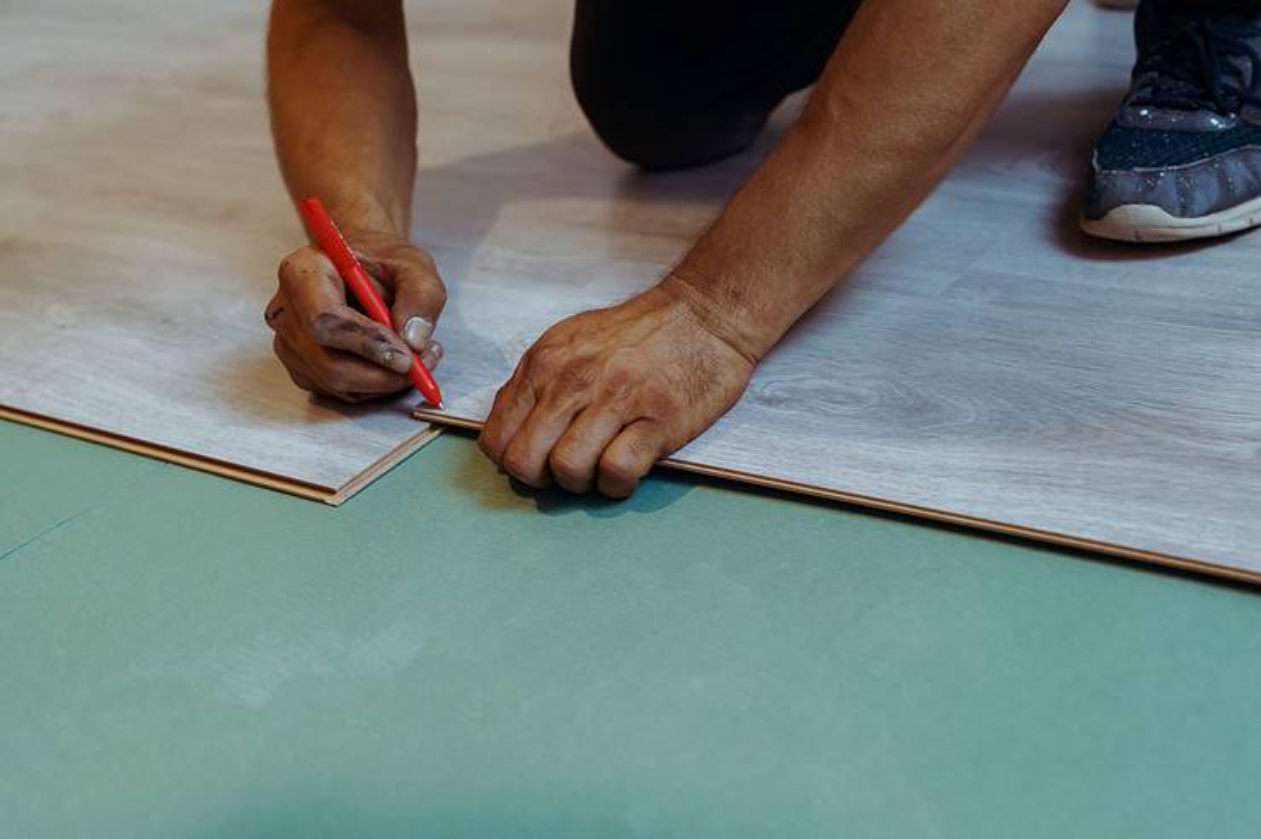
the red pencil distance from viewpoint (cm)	111.3
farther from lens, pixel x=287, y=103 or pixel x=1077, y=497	pixel x=287, y=103
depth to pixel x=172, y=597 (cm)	102.7
